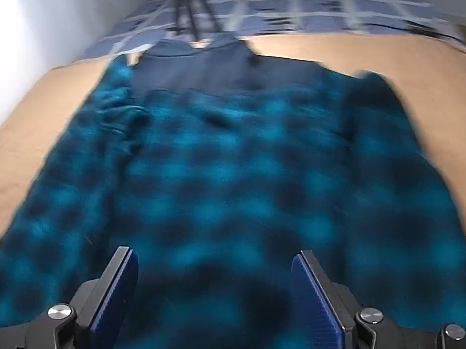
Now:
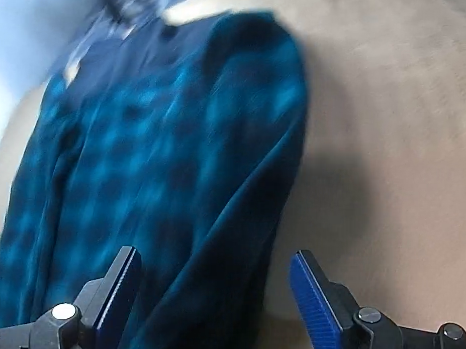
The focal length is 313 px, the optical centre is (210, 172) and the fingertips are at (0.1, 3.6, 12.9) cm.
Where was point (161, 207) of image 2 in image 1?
[268, 220]
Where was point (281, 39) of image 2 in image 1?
[397, 107]
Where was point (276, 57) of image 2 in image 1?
[395, 121]
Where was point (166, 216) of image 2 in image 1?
[274, 229]
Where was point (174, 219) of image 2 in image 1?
[281, 238]
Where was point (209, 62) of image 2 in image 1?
[317, 103]
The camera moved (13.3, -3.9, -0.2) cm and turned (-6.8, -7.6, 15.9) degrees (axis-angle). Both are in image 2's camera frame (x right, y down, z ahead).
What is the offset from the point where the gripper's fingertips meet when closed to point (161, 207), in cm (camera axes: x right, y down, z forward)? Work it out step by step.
Match in image 1: (268, 220)
Lens distortion: small
Corrected for the turn = (268, 220) rotated by (6.8, 7.6, -15.9) degrees = (317, 160)
Parallax in x = 317 - 161 = 156 px
Pixels from centre = 317 - 210 = 107 px
Depth = (focal length * move right - pixels from centre * move ahead) / parallax = (313 * 13.3 - 107 * (-0.2)) / 156 = (4162.9 - (-21.4)) / 156 = 4184.3 / 156 = 26.8 cm
Right of the camera = (x - centre x) * depth / focal length = (161 - 210) * 26.8 / 313 = -4.2 cm
Down from the camera = (y - centre y) * depth / focal length = (207 - 172) * 26.8 / 313 = 3.0 cm
Offset = (right, down, depth) - fingertips = (-4.2, 3.0, 26.8) - (0.1, 3.6, 12.9) = (-4.3, -0.6, 13.9) cm
Between the fingers? no
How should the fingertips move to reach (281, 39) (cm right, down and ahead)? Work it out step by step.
Match in image 1: (397, 107)
Lens distortion: too large to triangulate
Depth by eye ~ 26.4 cm
Right of the camera ~ 6.6 cm
Down from the camera ~ -12.3 cm
Offset = (right, down, depth) - fingertips = (6.6, -12.3, 26.4) - (0.1, 3.6, 12.9) = (6.5, -15.9, 13.5) cm
Between the fingers? no
